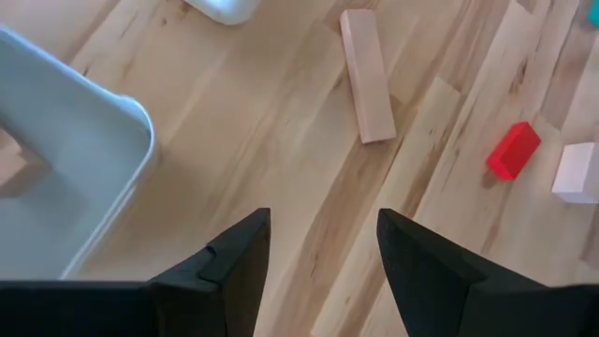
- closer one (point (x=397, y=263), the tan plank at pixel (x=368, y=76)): Point (x=397, y=263).
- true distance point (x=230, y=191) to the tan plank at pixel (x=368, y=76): 15.8 cm.
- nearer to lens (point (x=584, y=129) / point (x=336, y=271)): Point (x=336, y=271).
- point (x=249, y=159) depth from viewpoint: 25.3 cm.
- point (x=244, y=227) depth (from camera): 8.7 cm.
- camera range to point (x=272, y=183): 25.7 cm.
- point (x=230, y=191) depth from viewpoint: 24.8 cm.
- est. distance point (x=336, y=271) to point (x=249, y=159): 12.5 cm.
